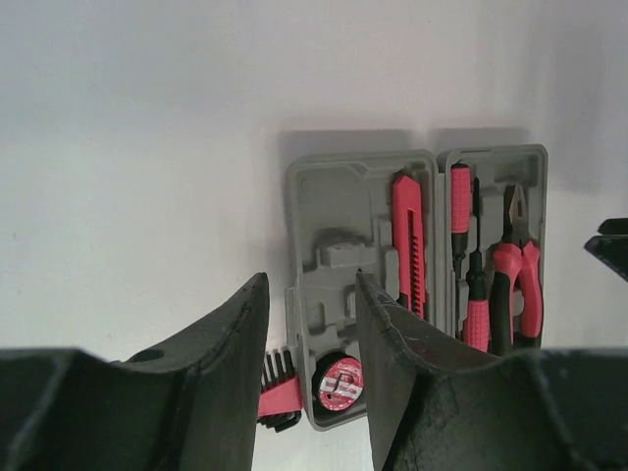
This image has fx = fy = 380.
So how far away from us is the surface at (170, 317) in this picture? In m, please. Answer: about 0.249 meters
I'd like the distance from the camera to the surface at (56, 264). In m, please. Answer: about 0.218 meters
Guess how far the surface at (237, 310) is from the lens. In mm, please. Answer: about 103 millimeters
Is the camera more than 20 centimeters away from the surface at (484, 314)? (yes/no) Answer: yes
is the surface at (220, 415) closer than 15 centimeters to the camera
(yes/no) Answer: yes
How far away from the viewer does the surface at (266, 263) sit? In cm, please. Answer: about 27.1 centimeters
